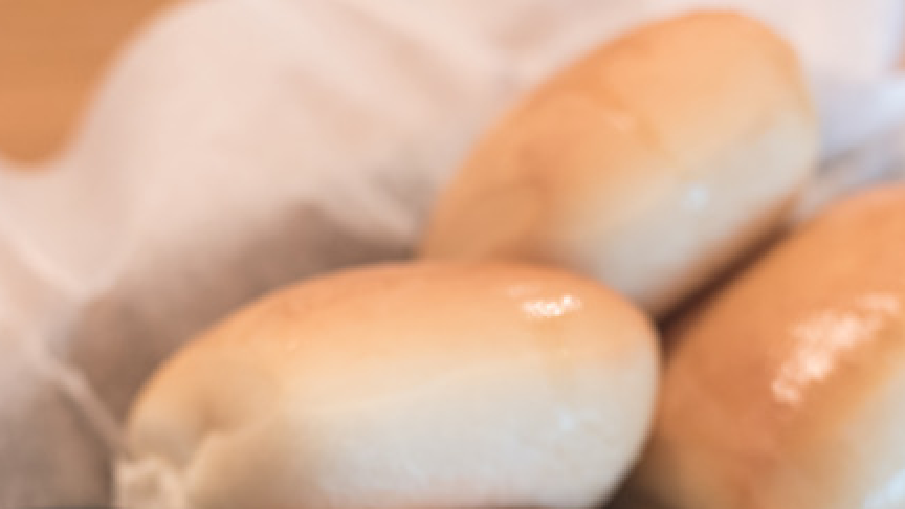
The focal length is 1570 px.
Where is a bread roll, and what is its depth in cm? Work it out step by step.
Position in the image: (388, 411)
Edges: (120, 466), (656, 357)
Size in the image = sqrt((656 - 120)**2 + (466 - 357)**2) = 547 px
Physical size ~ 8.2 cm
Depth = focal length * physical size / size in the image = 1570 * 8.2 / 547 = 23.5 cm
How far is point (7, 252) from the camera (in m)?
0.285
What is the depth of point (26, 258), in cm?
28.4
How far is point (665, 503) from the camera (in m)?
0.254
